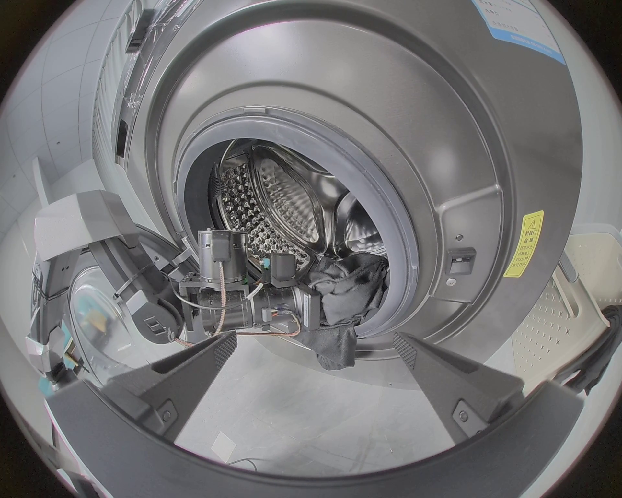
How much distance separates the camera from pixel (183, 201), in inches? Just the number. 7.3
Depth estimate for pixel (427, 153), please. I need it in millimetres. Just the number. 73
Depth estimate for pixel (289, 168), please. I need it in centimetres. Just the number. 41.7
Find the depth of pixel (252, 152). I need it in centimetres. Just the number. 43.2
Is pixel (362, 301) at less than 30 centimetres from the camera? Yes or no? yes
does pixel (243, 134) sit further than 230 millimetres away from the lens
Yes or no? no
